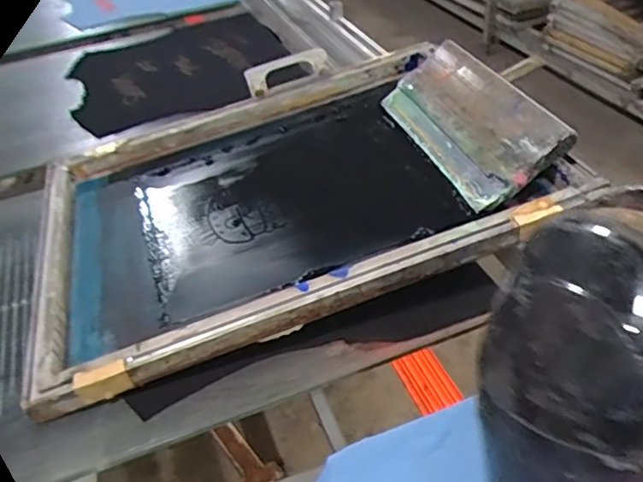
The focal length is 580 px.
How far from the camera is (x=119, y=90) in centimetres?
88.3

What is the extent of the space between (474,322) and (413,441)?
0.446 feet

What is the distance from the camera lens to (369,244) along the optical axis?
1.874 feet

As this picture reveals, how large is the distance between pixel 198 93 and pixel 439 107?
407 mm

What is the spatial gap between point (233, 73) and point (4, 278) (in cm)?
47.5

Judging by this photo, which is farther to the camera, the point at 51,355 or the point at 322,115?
the point at 322,115

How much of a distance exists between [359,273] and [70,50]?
73.9cm

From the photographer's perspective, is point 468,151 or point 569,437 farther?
point 468,151

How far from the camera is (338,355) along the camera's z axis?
20.12 inches

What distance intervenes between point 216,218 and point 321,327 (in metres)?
0.190

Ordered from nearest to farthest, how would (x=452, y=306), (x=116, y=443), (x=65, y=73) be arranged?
(x=116, y=443)
(x=452, y=306)
(x=65, y=73)

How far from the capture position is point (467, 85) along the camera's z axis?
0.658 m

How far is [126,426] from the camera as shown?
0.472 metres

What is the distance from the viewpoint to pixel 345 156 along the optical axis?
0.677 meters

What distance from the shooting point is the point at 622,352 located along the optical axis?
7.62 inches

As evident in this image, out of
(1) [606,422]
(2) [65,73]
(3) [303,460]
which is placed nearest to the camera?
(1) [606,422]

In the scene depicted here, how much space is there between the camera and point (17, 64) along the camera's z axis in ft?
3.022

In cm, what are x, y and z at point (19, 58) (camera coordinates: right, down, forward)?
(-49.4, -29.8, 95.3)

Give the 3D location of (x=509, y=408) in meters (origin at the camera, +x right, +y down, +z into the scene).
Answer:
(0.072, 0.064, 0.223)

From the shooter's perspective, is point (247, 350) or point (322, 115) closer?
point (247, 350)

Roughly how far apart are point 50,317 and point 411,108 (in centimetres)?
45.6

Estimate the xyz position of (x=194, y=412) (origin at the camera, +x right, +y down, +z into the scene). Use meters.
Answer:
(-0.104, 0.141, 0.478)

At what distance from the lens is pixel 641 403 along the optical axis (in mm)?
195
